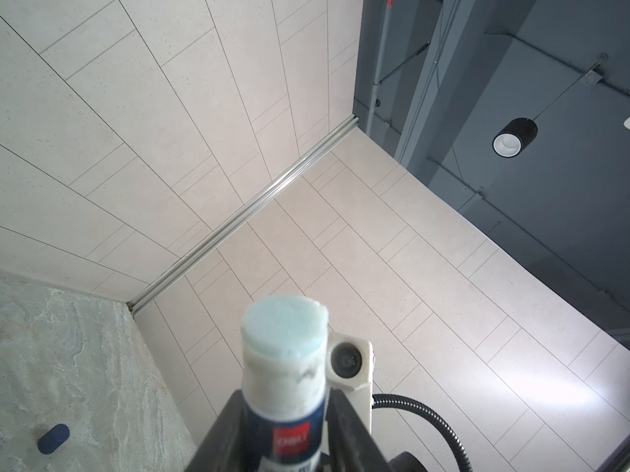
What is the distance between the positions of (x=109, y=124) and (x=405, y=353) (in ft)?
2.702

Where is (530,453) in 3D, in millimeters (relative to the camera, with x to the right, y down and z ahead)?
(488, 464, 633)

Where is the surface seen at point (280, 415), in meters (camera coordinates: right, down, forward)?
(-0.010, 0.046, 0.068)

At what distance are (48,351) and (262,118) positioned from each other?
64.8 centimetres

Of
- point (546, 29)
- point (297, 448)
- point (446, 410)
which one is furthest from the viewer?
point (546, 29)

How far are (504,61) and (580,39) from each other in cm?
43.0

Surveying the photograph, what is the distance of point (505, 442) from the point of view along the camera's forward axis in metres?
0.641

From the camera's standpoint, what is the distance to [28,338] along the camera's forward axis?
398 millimetres

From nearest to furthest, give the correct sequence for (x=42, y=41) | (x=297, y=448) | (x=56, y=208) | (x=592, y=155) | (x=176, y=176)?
(x=297, y=448), (x=42, y=41), (x=56, y=208), (x=176, y=176), (x=592, y=155)

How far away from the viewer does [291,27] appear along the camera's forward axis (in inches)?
23.29

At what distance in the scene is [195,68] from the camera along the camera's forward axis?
0.500 meters

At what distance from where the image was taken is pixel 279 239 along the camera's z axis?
0.848 meters

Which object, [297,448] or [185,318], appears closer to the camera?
[297,448]

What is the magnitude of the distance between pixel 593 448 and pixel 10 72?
49.55 inches

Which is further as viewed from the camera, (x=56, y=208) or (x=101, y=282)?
(x=101, y=282)

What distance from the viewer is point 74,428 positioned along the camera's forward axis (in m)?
0.366

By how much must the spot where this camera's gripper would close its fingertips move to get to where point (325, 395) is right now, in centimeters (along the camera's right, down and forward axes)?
(1.4, -1.2, -1.3)

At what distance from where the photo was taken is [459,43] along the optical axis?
217.7 cm

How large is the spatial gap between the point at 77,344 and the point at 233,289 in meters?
0.391

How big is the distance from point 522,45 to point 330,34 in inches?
94.46

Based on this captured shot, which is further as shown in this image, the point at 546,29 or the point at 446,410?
the point at 546,29

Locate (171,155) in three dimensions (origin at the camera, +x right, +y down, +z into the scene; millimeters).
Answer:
(-326, -167, 573)

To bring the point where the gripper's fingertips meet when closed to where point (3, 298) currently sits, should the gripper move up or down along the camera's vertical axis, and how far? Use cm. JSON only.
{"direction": "down", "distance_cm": 4.6}

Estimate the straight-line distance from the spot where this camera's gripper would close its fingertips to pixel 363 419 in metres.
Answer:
0.111

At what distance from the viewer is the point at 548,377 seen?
0.691 metres

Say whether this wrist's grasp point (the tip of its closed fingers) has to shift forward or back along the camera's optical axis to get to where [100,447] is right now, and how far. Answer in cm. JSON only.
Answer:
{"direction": "forward", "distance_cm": 29.3}

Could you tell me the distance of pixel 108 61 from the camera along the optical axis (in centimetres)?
39.9
